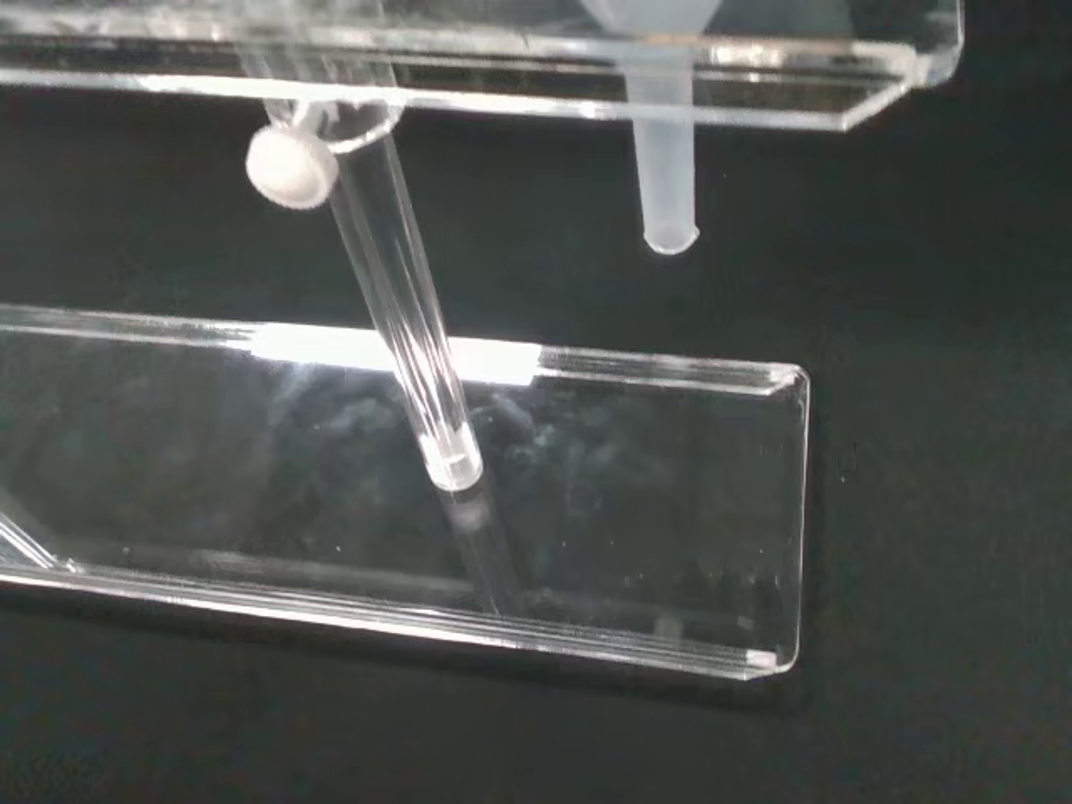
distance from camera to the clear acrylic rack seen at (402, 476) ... 30.2 cm
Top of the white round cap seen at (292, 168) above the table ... 15.1 cm
